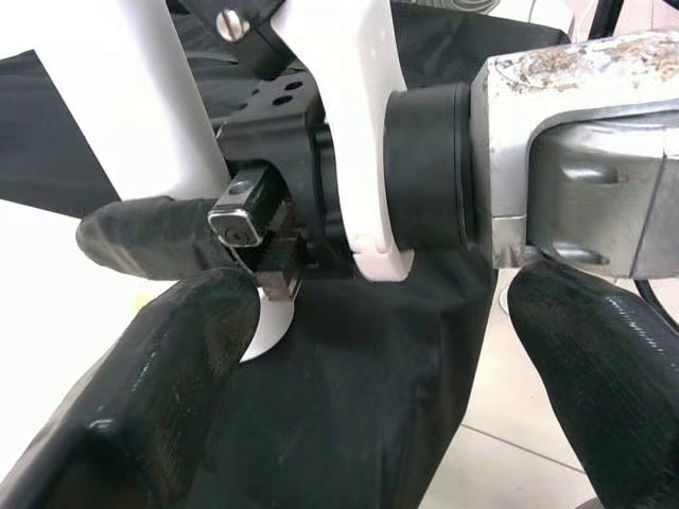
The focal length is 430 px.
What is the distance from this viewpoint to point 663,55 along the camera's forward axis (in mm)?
74

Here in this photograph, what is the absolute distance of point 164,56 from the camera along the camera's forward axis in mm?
105

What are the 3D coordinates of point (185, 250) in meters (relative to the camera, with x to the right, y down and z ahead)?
(-0.040, 0.000, 0.111)

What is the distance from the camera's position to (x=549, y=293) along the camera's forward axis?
0.083 metres

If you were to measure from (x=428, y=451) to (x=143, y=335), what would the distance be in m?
0.138

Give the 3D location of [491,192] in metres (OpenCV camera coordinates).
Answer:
(0.030, -0.012, 0.089)

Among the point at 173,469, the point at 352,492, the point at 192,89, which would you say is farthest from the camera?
the point at 352,492

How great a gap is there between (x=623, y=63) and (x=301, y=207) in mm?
70

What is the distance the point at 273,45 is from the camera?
0.291ft

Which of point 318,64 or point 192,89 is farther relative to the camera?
point 192,89

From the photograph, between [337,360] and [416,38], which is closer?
[337,360]

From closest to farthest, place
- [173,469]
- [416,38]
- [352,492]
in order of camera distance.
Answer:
[173,469] < [352,492] < [416,38]

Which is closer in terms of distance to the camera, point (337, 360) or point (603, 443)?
point (603, 443)

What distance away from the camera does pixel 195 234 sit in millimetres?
108

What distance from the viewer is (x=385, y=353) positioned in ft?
0.625

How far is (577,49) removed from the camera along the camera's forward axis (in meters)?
0.083

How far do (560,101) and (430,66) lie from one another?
0.323 metres

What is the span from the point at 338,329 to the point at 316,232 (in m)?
0.102

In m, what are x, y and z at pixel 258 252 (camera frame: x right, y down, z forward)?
(-0.022, 0.000, 0.111)

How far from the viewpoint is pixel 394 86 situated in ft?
0.343

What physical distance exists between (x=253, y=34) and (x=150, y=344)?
2.42 inches

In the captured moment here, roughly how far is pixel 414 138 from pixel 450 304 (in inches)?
4.98

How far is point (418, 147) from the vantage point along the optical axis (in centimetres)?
9.5
